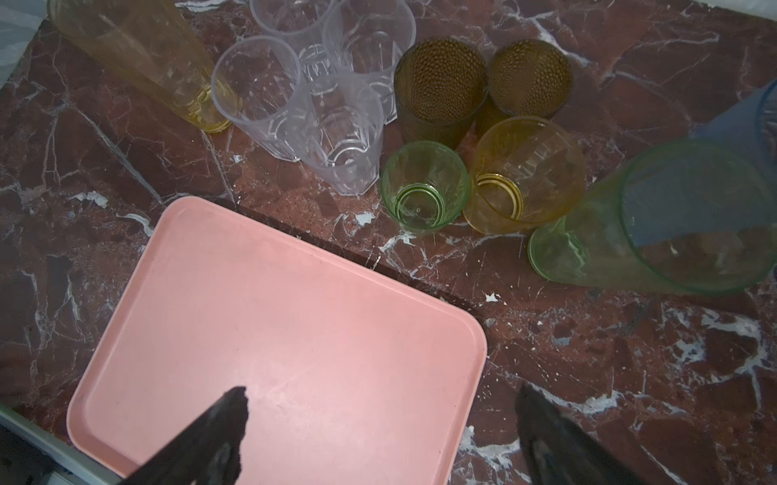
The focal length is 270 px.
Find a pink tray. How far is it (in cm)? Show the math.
Location: (357, 359)
Opposite edges: (113, 316), (453, 458)
Size in pixels = √((453 − 113)² + (458 − 316)²) = 368 px
Real size ≈ 38.4 cm
Distance from the camera = focal length × real size / size in pixels = 270 × 38.4 / 368 = 28.2 cm
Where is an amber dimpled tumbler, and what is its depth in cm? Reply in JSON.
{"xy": [441, 79], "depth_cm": 26.6}
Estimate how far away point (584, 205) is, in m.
0.196
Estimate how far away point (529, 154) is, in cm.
25.0
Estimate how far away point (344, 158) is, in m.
0.320
